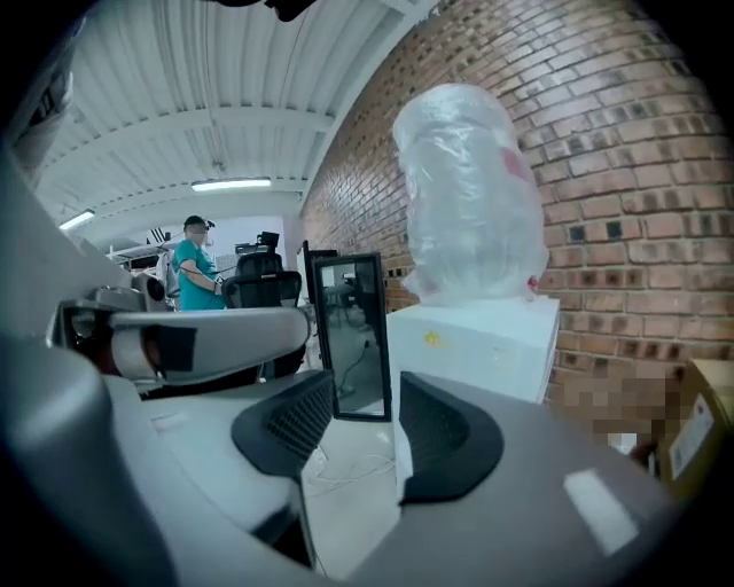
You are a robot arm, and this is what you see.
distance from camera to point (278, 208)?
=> I'd estimate 292.6 cm.
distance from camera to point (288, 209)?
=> I'd estimate 303.7 cm.
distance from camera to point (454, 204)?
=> I'd estimate 23.6 cm.
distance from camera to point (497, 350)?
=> I'd estimate 16.9 cm.
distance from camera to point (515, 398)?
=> I'd estimate 14.7 cm.
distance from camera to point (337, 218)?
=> I'd estimate 156.1 cm.
